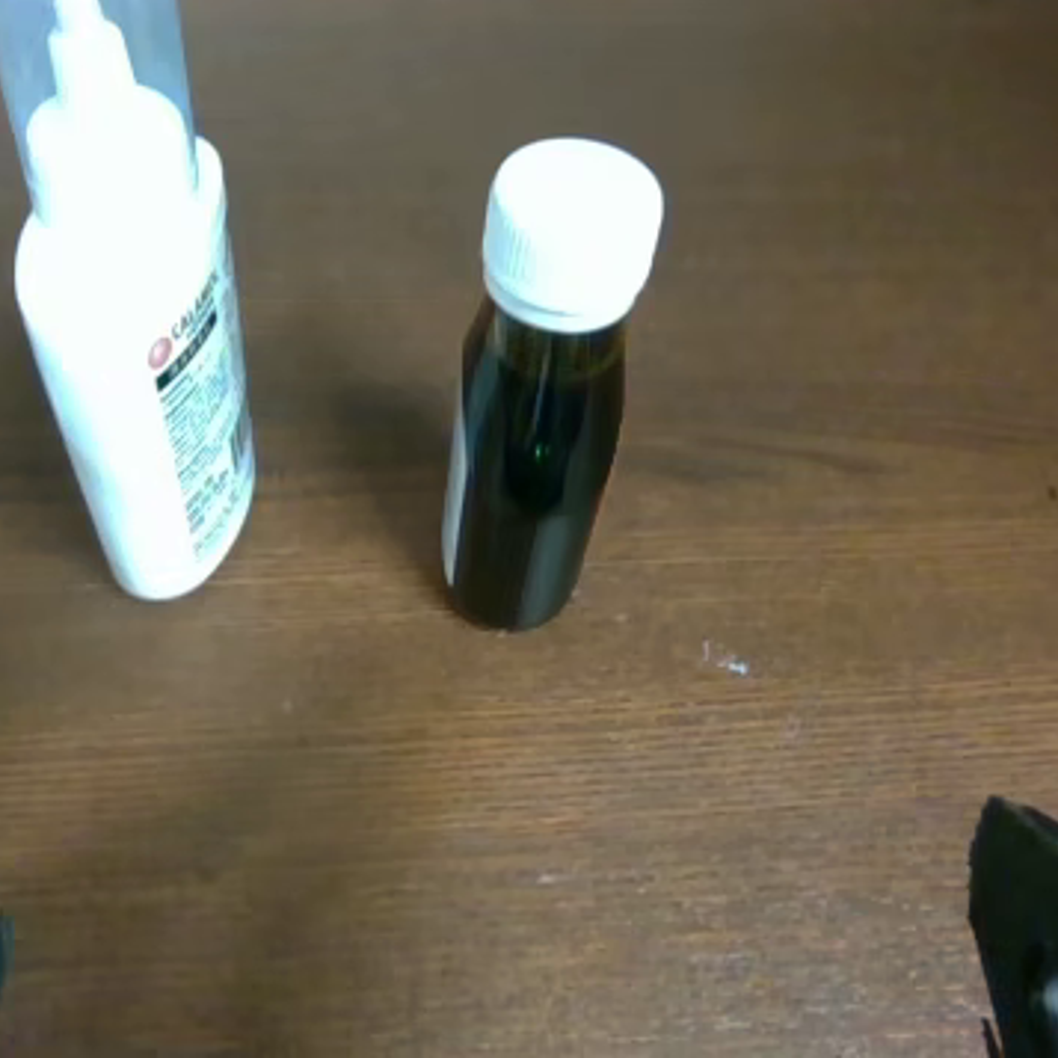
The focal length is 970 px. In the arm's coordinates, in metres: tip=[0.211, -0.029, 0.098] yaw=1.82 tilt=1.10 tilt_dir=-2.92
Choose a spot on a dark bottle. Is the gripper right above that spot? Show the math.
Dark bottle: at (576, 203)
Going straight down, the gripper lands: below the image
Gap right in the image ≈ 0.024 m
Gap up in the image ≈ 0.113 m
Image right, in the arm's axes = (cos(yaw), sin(yaw)) = (cos(1.82), sin(1.82)) = (-0.247, 0.969)
Image up, in the arm's axes = (-sin(yaw), cos(yaw)) = (-0.969, -0.247)
Move = gap right × image right + gap up × image up = 0.024 × (-0.247, 0.969) + 0.113 × (-0.969, -0.247) = (-0.115, -0.005) m
Goal = tip + move = (0.211, -0.029) + (-0.115, -0.005) = (0.096, -0.034) m
Length of the move = √((-0.115)² + (-0.005)²) = 0.115 m
Lined up (within 0.02 m)? 0.115 ≥ 0.02, so no
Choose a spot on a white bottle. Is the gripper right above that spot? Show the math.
White bottle: at (122, 262)
Going straight down, the gripper lands: below the image
Gap right in the image ≈ -0.054 m
Gap up in the image ≈ 0.107 m
Image right, in the arm's axes = (cos(yaw), sin(yaw)) = (cos(1.82), sin(1.82)) = (-0.247, 0.969)
Image up, in the arm's axes = (-sin(yaw), cos(yaw)) = (-0.969, -0.247)
Move = gap right × image right + gap up × image up = -0.054 × (-0.247, 0.969) + 0.107 × (-0.969, -0.247) = (-0.090, -0.079) m
Goal = tip + move = (0.211, -0.029) + (-0.090, -0.079) = (0.121, -0.108) m
Length of the move = √((-0.090)² + (-0.079)²) = 0.120 m
Lined up (within 0.02 m)? 0.120 ≥ 0.02, so no
